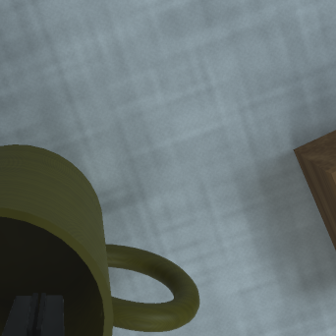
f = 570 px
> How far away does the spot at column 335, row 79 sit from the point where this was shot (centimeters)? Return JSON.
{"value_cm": 26.5}
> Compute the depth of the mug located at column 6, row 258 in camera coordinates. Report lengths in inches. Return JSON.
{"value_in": 10.3}
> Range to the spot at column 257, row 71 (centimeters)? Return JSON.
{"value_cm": 25.8}
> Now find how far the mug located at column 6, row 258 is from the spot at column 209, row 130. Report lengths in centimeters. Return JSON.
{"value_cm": 11.1}
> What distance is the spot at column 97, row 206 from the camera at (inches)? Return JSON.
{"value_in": 9.6}
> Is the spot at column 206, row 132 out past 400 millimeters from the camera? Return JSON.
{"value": false}
